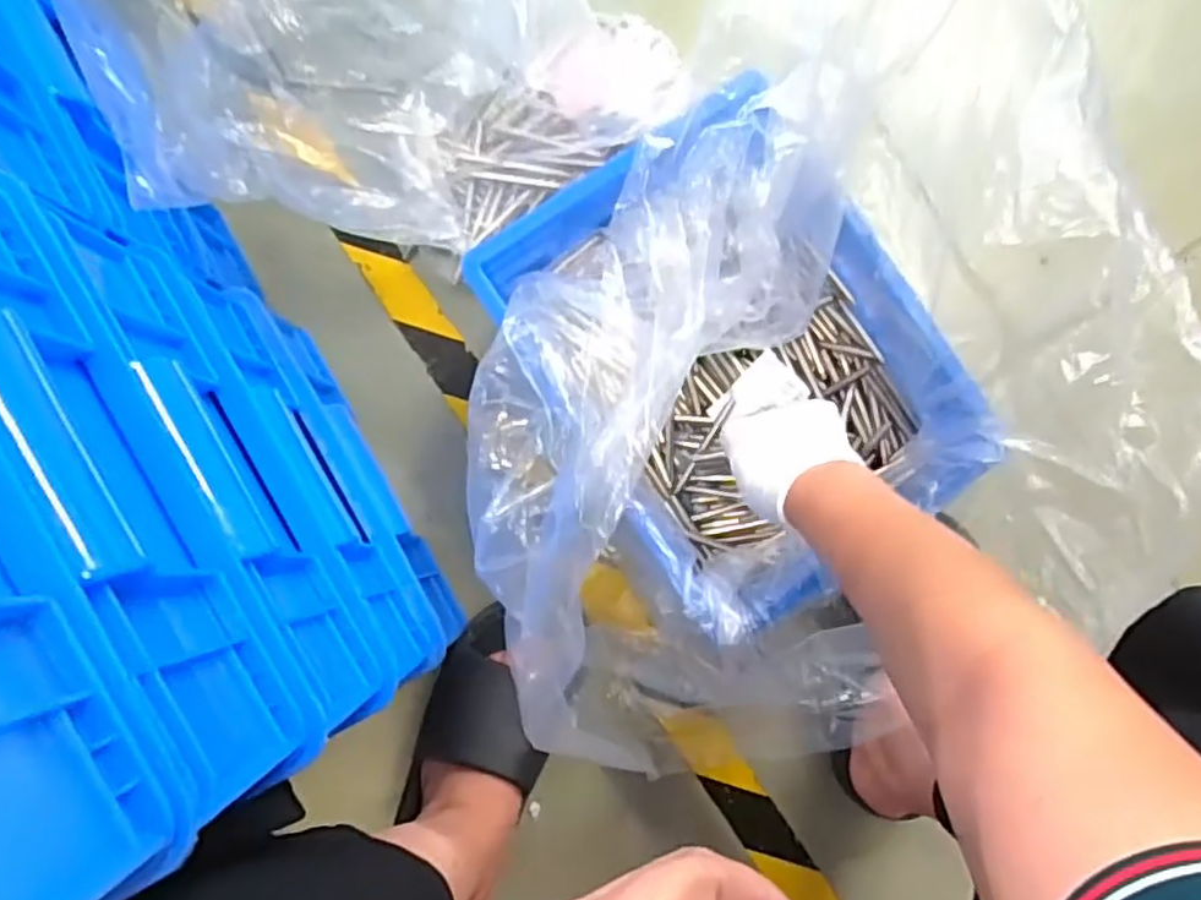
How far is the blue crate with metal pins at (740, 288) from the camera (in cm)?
59.7
